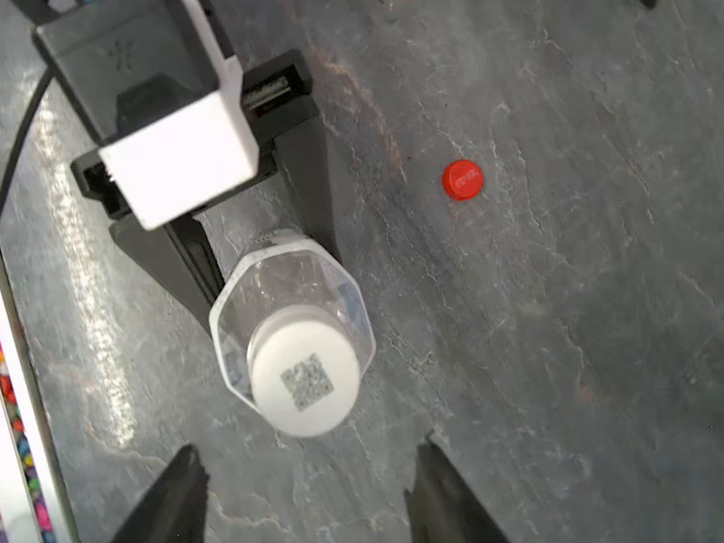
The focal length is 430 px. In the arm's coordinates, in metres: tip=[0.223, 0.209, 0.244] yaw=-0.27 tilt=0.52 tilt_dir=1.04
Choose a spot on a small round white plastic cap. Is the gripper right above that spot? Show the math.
Small round white plastic cap: at (299, 354)
Where the gripper would land: (297, 436)
Offset right in the image ~ 0.000 m
Offset up in the image ~ 0.020 m
Image right, in the arm's axes = (cos(yaw), sin(yaw)) = (cos(-0.27), sin(-0.27)) = (0.964, -0.267)
Image up, in the arm's axes = (-sin(yaw), cos(yaw)) = (0.267, 0.964)
Move = offset right * image right + offset up * image up = 0.000 * (0.964, -0.267) + 0.020 * (0.267, 0.964) = (0.005, 0.019) m
Target = tip + move = (0.223, 0.209) + (0.005, 0.019) = (0.228, 0.228) m
Distance to move = sqrt(0.005**2 + 0.019**2) = 0.01965 m
Lined up (within 0.02 m)? 0.01965 < 0.02, so yes
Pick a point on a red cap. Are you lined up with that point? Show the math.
Red cap: at (464, 176)
Where the gripper would land: (297, 436)
Offset right in the image ~ 0.153 m
Offset up in the image ~ 0.096 m
Image right, in the arm's axes = (cos(yaw), sin(yaw)) = (cos(-0.27), sin(-0.27)) = (0.964, -0.267)
Image up, in the arm's axes = (-sin(yaw), cos(yaw)) = (0.267, 0.964)
Move = offset right * image right + offset up * image up = 0.153 * (0.964, -0.267) + 0.096 * (0.267, 0.964) = (0.173, 0.052) m
Target = tip + move = (0.223, 0.209) + (0.173, 0.052) = (0.396, 0.261) m
Distance to move = sqrt(0.173**2 + 0.052**2) = 0.181 m
Lined up (within 0.02 m)? 0.181 >= 0.02, so no
